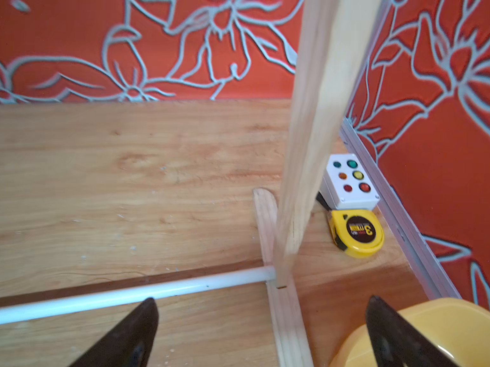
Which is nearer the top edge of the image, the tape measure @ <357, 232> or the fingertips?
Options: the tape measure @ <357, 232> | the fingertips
the tape measure @ <357, 232>

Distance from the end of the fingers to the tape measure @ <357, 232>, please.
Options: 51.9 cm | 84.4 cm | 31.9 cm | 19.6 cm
19.6 cm

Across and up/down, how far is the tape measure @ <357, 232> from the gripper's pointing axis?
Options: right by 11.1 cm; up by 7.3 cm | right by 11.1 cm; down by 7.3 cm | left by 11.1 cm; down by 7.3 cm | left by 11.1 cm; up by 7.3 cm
right by 11.1 cm; down by 7.3 cm

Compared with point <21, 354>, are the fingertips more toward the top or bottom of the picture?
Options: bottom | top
top

